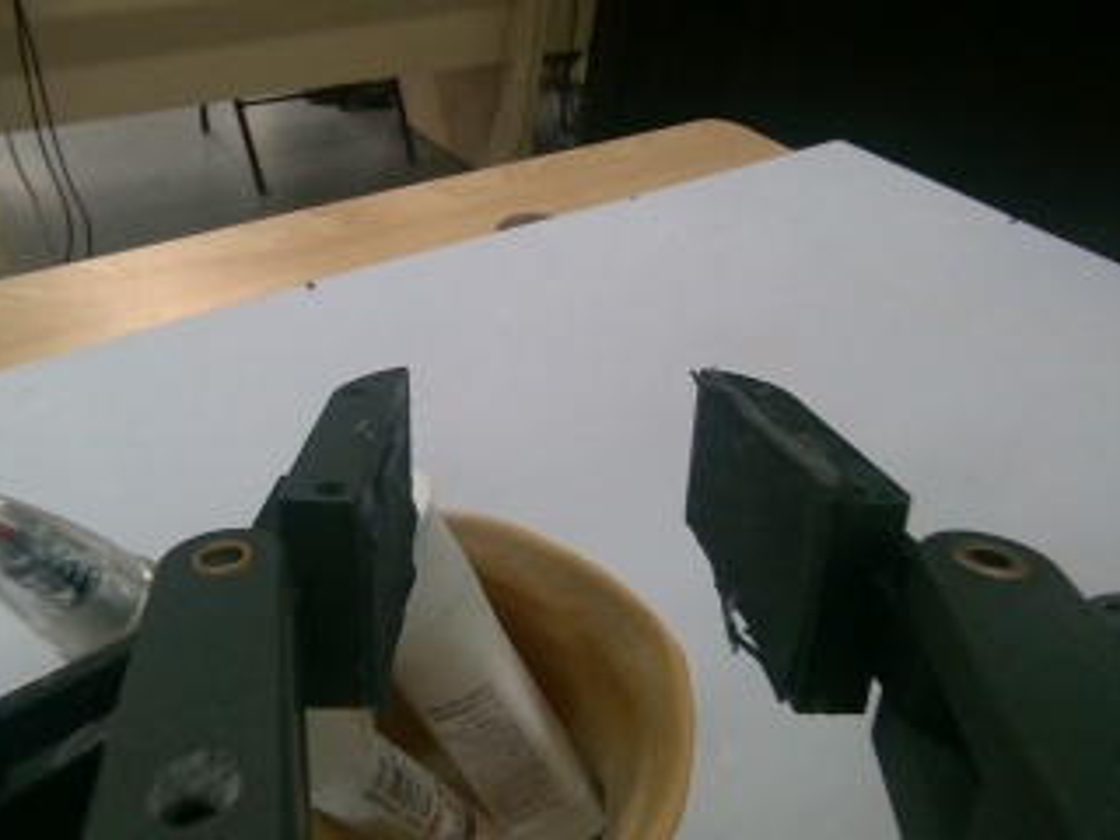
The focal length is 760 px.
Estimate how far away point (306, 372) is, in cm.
29.9
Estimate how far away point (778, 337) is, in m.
0.34
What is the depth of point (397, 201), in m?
0.45
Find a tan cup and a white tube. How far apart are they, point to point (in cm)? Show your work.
Tan cup: pixel (603, 656), depth ≈ 14.6 cm
White tube: pixel (463, 677), depth ≈ 13.4 cm
Difference in the image plane ≈ 2.7 cm
Depth difference = 14.6 - 13.4 = 1.2 cm
Straight-line distance = √(difference in the image plane² + depth difference²) = √(2.7² + 1.2²) = 3.0 cm
